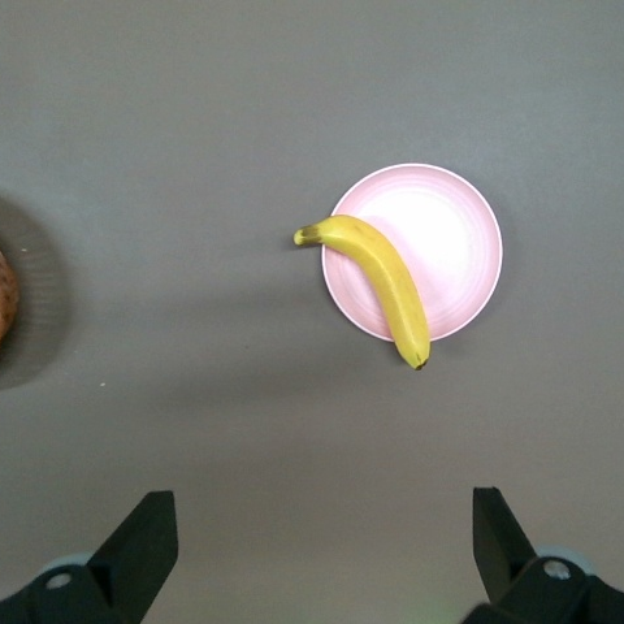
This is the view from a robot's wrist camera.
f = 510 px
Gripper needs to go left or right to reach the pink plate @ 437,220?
right
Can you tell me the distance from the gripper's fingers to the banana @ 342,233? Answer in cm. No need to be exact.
roughly 39 centimeters
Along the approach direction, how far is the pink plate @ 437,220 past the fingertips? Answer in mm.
roughly 409 millimeters
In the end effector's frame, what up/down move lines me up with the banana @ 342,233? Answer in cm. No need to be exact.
up 10 centimeters
